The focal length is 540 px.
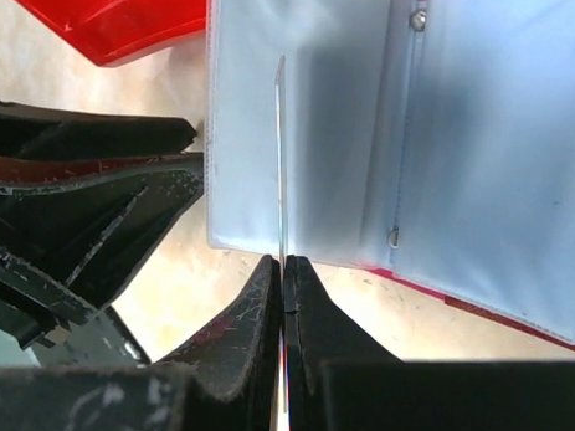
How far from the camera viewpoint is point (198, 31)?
20.0 centimetres

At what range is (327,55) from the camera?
0.522 feet

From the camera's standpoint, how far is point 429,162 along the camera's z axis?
0.17 meters

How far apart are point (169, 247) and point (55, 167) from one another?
108 mm

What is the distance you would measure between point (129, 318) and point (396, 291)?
0.661 ft

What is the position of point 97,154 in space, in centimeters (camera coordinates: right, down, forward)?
(-8.2, -2.7, 23.4)

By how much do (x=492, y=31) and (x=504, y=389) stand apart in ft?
0.47

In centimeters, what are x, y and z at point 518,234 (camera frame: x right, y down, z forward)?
(6.9, 0.6, 15.9)

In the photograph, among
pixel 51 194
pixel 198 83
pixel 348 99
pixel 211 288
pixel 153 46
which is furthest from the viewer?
pixel 211 288

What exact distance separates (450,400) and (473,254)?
146 mm

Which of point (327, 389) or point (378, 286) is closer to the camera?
point (327, 389)

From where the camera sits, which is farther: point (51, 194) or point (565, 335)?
point (51, 194)

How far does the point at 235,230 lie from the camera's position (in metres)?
0.19

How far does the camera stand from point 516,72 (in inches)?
5.93

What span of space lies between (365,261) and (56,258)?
11.6 cm

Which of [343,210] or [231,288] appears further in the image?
[231,288]

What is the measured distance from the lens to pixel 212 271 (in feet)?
0.89

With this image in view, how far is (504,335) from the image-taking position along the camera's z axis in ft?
0.55

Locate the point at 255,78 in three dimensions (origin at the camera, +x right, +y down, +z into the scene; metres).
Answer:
(-0.010, -0.042, 0.165)

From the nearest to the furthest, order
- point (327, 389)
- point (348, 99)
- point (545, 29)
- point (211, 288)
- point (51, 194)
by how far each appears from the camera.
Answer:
point (327, 389), point (545, 29), point (348, 99), point (51, 194), point (211, 288)

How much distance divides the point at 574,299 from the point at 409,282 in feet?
0.18

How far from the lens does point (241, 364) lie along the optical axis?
77 millimetres

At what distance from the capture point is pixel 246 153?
0.17m
